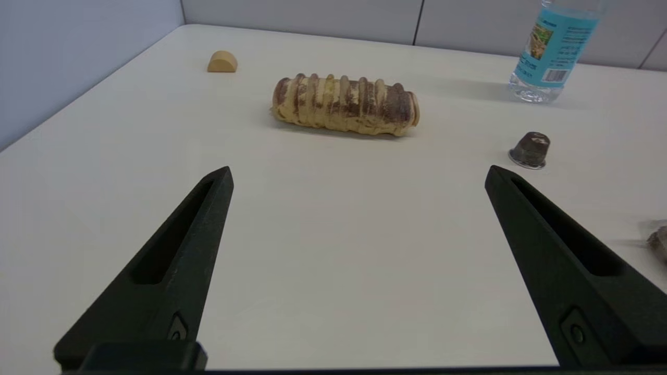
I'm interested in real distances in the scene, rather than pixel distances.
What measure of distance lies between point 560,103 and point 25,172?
59.9cm

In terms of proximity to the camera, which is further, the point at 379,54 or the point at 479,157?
the point at 379,54

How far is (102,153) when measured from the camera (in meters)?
0.302

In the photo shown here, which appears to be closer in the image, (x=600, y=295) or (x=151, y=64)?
(x=600, y=295)

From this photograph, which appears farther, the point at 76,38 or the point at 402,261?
the point at 76,38

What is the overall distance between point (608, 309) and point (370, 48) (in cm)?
55.9

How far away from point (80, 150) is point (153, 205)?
0.368 feet

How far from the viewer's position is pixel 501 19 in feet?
1.816

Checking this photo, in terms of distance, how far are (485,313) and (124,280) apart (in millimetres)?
205

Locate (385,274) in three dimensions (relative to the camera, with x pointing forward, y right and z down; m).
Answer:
(0.228, 0.032, 0.056)

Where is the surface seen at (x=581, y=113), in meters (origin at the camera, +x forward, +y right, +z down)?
(0.436, 0.318, -0.103)

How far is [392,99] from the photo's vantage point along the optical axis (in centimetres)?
34.3

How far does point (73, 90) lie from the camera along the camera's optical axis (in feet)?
1.214

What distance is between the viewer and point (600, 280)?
73 millimetres

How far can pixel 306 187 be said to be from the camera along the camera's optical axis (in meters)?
0.288

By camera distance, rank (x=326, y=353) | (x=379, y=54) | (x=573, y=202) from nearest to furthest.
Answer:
(x=326, y=353)
(x=573, y=202)
(x=379, y=54)

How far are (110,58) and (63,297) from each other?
1.125ft

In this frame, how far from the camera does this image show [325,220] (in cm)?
26.1

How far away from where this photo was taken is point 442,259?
0.791 feet

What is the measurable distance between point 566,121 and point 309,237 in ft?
1.214

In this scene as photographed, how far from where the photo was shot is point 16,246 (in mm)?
222

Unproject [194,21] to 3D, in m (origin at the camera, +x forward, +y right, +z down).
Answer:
(0.587, -0.254, -0.300)

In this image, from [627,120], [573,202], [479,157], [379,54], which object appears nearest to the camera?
[573,202]
